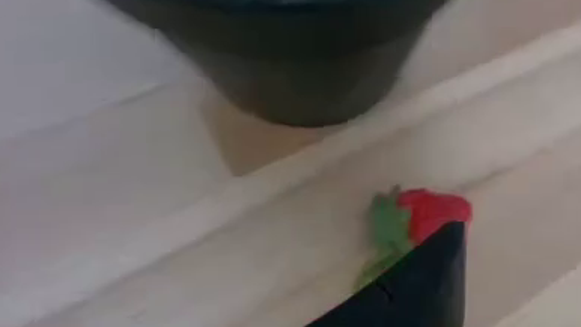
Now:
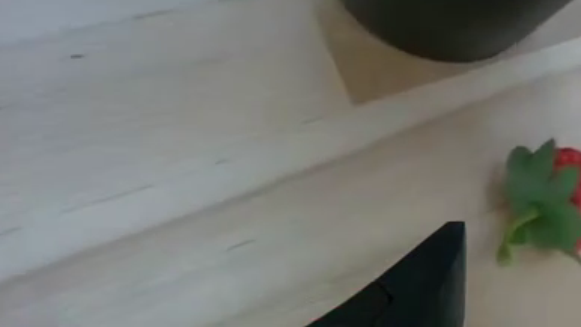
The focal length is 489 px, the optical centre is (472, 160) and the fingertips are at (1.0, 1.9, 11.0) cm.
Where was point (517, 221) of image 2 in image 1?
[383, 254]
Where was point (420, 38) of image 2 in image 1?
[288, 113]
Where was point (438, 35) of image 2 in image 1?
[300, 109]
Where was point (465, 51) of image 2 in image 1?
[328, 117]
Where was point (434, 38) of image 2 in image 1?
[297, 112]
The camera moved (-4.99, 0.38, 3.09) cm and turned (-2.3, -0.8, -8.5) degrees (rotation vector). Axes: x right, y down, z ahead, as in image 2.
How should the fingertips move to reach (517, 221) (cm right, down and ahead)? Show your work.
Same point in image 1: (383, 254)
Lens distortion: small
Corrected for the turn = (383, 254) rotated by (2.3, 0.8, 8.5) degrees = (379, 220)
Shift in x = 379 - 517 = -138 px
Pixels from centre = 379 - 472 = -93 px
Depth = (focal length * move right - pixels from centre * move ahead) / shift = (489 * (-4.99) - (-93) * 3.09) / (-138) = (-2440.11 - (-287.37)) / (-138) = -2152.74 / (-138) = 15.6 cm
Right of the camera = (x - centre x) * depth / focal length = (517 - 472) * 15.6 / 489 = 1.4 cm
Down from the camera = (y - centre y) * depth / focal length = (221 - 160) * 15.6 / 489 = 1.9 cm
From the fingertips = (right, down, depth) - fingertips = (1.4, 1.9, 15.6) - (1.0, 1.9, 11.0) = (0.4, 0.0, 4.6) cm
Between the fingers? no
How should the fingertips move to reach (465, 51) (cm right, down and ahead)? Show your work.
Same point in image 1: (328, 117)
Lens distortion: small
Corrected for the turn = (328, 117) rotated by (2.3, 0.8, 8.5) degrees = (344, 77)
Shift in x = 344 - 465 = -121 px
Pixels from centre = 344 - 472 = -128 px
Depth = (focal length * move right - pixels from centre * move ahead) / shift = (489 * (-4.99) - (-128) * 3.09) / (-121) = (-2440.11 - (-395.52)) / (-121) = -2044.59 / (-121) = 16.9 cm
Right of the camera = (x - centre x) * depth / focal length = (465 - 472) * 16.9 / 489 = -0.2 cm
Down from the camera = (y - centre y) * depth / focal length = (51 - 160) * 16.9 / 489 = -3.8 cm
From the fingertips = (right, down, depth) - fingertips = (-0.2, -3.8, 16.9) - (1.0, 1.9, 11.0) = (-1.2, -5.7, 5.9) cm
Between the fingers? no
